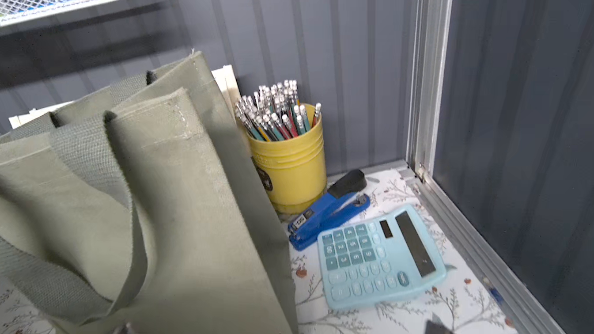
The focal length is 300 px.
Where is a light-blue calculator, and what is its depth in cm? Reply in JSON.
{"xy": [379, 256], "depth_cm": 39.9}
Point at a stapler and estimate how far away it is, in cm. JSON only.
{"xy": [340, 203], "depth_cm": 46.8}
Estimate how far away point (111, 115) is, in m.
0.191
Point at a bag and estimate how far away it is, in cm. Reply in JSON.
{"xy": [114, 206], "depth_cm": 22.2}
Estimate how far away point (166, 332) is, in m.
0.291
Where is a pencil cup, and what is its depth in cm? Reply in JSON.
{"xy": [290, 161], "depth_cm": 42.1}
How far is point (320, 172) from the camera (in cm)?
46.0
